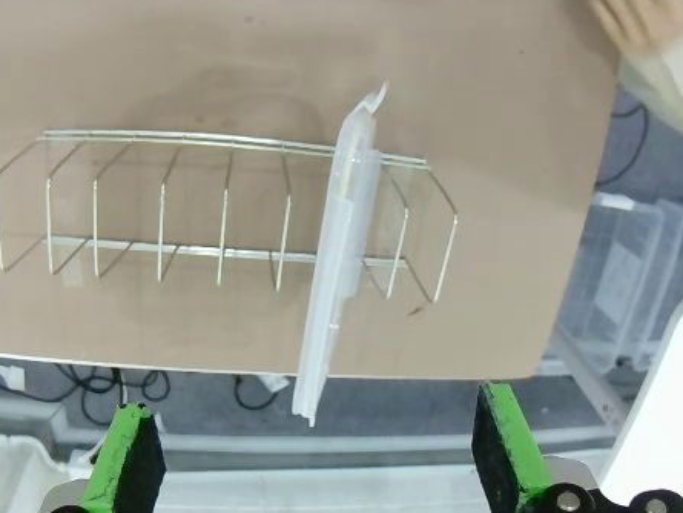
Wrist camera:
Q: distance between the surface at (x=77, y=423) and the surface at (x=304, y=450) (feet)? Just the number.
2.4

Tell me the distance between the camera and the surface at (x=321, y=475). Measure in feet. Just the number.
5.5

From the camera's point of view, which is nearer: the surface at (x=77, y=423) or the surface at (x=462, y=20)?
surface at (x=462, y=20)

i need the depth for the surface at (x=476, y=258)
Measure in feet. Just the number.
1.6

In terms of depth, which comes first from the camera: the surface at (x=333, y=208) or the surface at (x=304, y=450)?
surface at (x=333, y=208)

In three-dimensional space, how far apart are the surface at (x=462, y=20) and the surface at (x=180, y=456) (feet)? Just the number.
5.4

